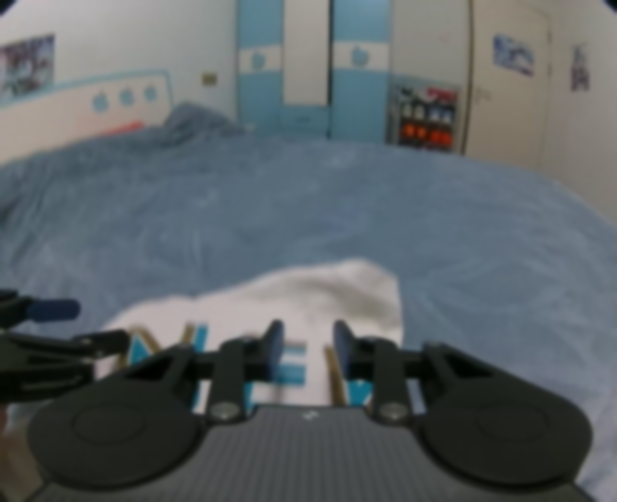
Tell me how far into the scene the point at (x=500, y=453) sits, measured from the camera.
3.6 centimeters
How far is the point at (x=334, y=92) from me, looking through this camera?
187.5 centimeters
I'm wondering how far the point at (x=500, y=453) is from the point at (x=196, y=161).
101.0 centimeters
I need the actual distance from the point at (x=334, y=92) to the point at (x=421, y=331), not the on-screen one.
211.1 centimeters
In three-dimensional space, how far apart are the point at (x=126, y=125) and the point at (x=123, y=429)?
161.1 centimeters
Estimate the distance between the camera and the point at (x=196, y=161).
87.7 centimeters
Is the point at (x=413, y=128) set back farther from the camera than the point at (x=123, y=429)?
yes
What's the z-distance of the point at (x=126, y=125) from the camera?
115.0 centimeters
